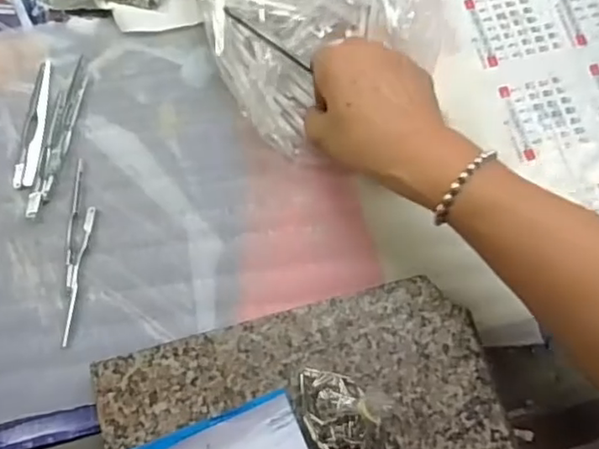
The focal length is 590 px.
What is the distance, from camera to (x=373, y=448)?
0.349 metres

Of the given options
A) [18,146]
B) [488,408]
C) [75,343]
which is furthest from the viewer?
[18,146]

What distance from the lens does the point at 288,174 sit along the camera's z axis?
1.439 feet

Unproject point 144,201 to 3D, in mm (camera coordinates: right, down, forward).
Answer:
(-116, -15, 437)

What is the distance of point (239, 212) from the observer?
433 mm

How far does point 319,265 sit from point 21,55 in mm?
289

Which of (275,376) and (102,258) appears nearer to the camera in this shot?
(275,376)

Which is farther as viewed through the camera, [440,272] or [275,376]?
[440,272]

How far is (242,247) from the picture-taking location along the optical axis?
0.426m

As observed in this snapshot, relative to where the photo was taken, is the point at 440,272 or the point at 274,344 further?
the point at 440,272

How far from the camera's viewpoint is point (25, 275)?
41.8cm

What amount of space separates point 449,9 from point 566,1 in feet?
0.307

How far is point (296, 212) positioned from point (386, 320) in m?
0.105

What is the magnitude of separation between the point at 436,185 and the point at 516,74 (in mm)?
189

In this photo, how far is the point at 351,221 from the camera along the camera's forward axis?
1.405ft

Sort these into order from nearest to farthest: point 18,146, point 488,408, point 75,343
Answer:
point 488,408 → point 75,343 → point 18,146

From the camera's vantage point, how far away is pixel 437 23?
0.496 meters

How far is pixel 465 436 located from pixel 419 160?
0.553ft

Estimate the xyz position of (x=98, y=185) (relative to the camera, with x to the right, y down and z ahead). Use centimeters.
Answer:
(-15.0, -2.8, 43.9)

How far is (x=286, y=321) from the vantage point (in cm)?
37.8

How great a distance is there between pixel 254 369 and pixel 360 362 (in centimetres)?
6.8

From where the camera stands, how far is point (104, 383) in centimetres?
36.1

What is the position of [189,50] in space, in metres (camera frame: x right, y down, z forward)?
(-0.088, -0.134, 0.480)
